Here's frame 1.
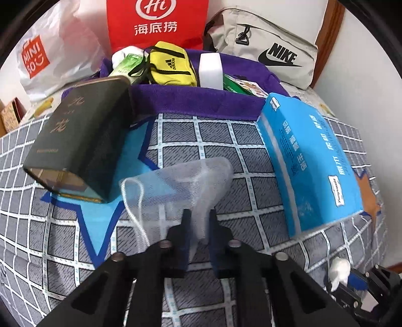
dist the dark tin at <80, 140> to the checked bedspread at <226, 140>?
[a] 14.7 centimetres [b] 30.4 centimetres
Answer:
a
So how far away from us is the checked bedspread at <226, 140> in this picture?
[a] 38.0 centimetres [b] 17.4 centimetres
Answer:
b
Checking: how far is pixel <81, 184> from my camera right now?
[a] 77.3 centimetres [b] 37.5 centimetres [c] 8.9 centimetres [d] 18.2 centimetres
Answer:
c
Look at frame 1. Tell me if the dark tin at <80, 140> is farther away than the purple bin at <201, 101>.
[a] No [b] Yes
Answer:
a
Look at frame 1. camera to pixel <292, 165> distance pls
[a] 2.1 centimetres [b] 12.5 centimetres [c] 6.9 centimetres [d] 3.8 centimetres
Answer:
b
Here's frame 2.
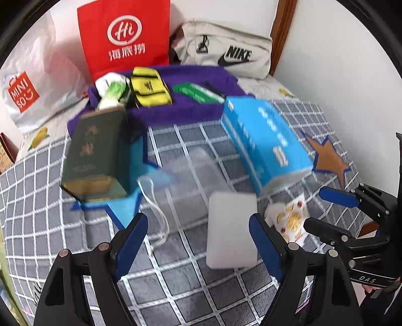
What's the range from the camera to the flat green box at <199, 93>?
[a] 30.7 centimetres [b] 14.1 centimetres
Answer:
a
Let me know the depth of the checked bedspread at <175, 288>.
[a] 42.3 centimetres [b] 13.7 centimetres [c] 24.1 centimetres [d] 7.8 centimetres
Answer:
b
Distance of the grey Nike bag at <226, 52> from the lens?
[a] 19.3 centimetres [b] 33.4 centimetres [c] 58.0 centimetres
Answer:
b
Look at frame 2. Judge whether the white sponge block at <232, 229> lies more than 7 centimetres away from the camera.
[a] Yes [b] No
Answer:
a
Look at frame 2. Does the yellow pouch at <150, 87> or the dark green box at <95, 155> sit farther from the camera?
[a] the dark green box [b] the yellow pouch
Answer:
b
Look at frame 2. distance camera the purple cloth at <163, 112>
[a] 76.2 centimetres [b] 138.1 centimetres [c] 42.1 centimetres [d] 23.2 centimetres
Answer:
d
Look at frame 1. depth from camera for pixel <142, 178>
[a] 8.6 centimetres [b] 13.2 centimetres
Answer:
b
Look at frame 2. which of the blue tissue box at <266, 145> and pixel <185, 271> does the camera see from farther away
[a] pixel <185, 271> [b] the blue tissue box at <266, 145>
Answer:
b
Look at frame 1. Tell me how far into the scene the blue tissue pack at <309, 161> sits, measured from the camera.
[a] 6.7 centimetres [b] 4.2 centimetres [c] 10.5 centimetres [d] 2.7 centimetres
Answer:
c
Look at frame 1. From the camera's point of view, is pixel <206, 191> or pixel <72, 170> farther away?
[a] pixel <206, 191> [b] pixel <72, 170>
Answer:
a
